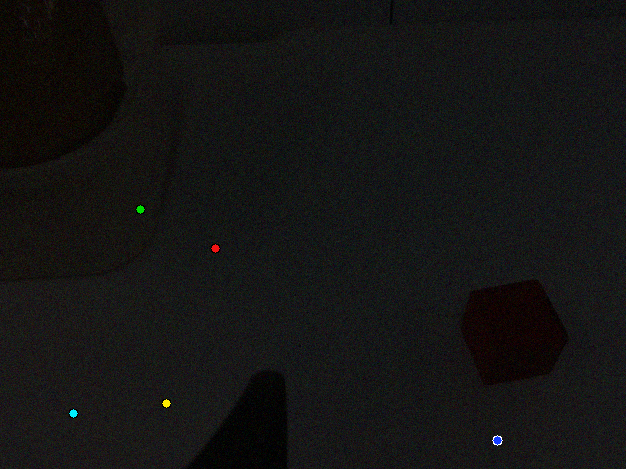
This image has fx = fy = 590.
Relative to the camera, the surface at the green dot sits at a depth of forty-seven centimetres.
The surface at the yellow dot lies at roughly forty centimetres from the camera.
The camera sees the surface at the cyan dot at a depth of forty centimetres.
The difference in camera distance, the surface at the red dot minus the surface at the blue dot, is twelve centimetres.
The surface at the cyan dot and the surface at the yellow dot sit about six centimetres from each other.
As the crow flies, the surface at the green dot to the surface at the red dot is seven centimetres.
